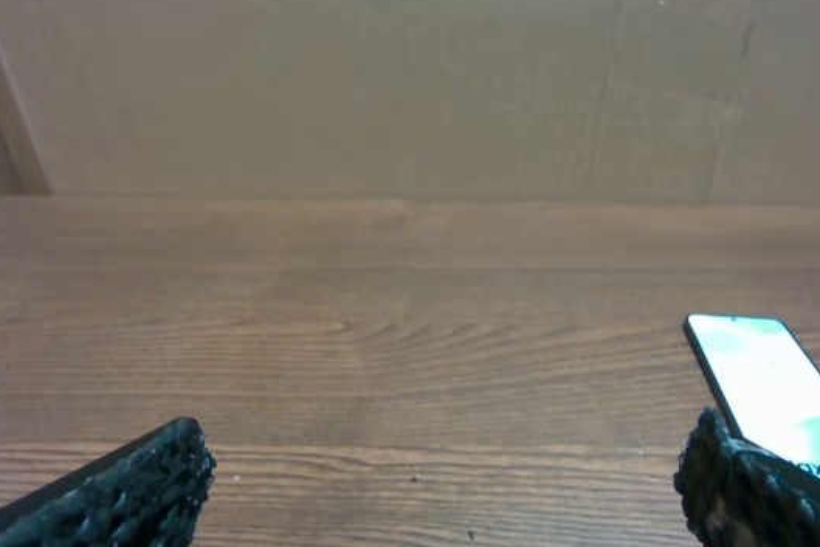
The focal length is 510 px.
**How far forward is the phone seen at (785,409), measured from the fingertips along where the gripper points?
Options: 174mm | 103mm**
174mm

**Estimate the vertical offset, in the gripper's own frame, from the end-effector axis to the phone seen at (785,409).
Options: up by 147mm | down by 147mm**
down by 147mm

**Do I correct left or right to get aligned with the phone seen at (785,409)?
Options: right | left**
right

